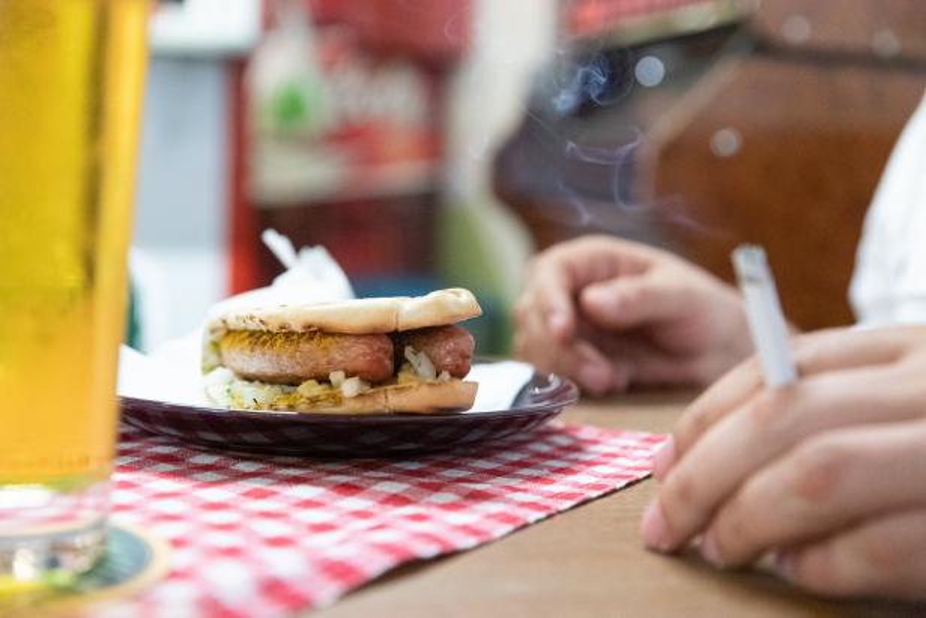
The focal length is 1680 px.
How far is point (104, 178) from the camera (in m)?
0.587
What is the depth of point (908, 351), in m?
0.621
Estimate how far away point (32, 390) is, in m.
0.581
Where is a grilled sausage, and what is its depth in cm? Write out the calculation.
Pixel: (305, 355)
Endpoints: (220, 354), (391, 358)
Span in the image = √((391 - 220)² + (358 - 354)²) = 171 px
Physical span ≈ 7.8 cm
Distance from the camera = focal length × physical span / span in the image = 1680 × 7.8 / 171 = 76.6 cm
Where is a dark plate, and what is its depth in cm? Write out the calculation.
Pixel: (354, 427)
Endpoints: (124, 418), (574, 400)
Span in the image = √((574 - 124)² + (418 - 400)²) = 450 px
Physical span ≈ 20.1 cm
Distance from the camera = focal length × physical span / span in the image = 1680 × 20.1 / 450 = 75.0 cm
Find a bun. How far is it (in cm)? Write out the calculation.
Pixel: (335, 402)
Endpoints: (206, 393), (474, 399)
Span in the image = √((474 - 206)² + (399 - 393)²) = 268 px
Physical span ≈ 12.3 cm
Distance from the camera = focal length × physical span / span in the image = 1680 × 12.3 / 268 = 77.1 cm
